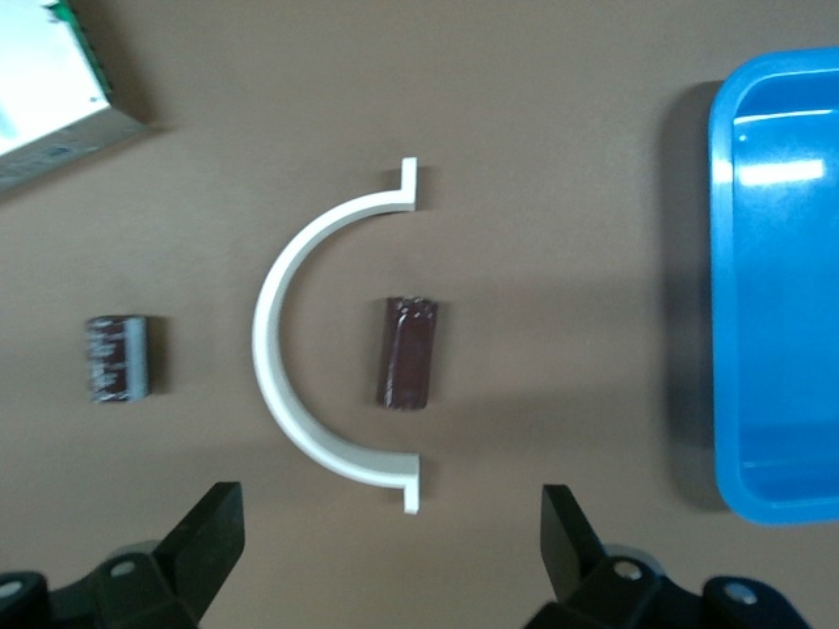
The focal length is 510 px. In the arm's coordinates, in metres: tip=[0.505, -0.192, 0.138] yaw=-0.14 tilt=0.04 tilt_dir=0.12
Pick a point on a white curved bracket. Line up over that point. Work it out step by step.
White curved bracket: pixel (369, 465)
Where the gripper would land: (397, 413)
Offset right in the image ≈ -0.018 m
Offset up in the image ≈ -0.032 m
Image right, in the arm's axes = (cos(yaw), sin(yaw)) = (cos(-0.14), sin(-0.14)) = (0.990, -0.140)
Image up, in the arm's axes = (-sin(yaw), cos(yaw)) = (0.140, 0.990)
Move = offset right * image right + offset up * image up = -0.018 * (0.990, -0.140) + (-0.032) * (0.140, 0.990) = (-0.022, -0.029) m
Target = tip + move = (0.505, -0.192) + (-0.022, -0.029) = (0.483, -0.221) m
Length of the move = sqrt((-0.022)^2 + (-0.029)^2) = 0.036 m
Lined up to begin with (within 0.02 m)? 0.036 >= 0.02, so no
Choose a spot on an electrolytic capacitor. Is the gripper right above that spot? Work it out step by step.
Electrolytic capacitor: pixel (118, 353)
Where the gripper would land: (397, 413)
Offset right in the image ≈ -0.151 m
Offset up in the image ≈ 0.039 m
Image right, in the arm's axes = (cos(yaw), sin(yaw)) = (cos(-0.14), sin(-0.14)) = (0.990, -0.140)
Image up, in the arm's axes = (-sin(yaw), cos(yaw)) = (0.140, 0.990)
Move = offset right * image right + offset up * image up = -0.151 * (0.990, -0.140) + 0.039 * (0.140, 0.990) = (-0.144, 0.060) m
Target = tip + move = (0.505, -0.192) + (-0.144, 0.060) = (0.361, -0.132) m
Length of the move = sqrt((-0.144)^2 + 0.060^2) = 0.156 m
Lined up (within 0.02 m)? 0.156 >= 0.02, so no
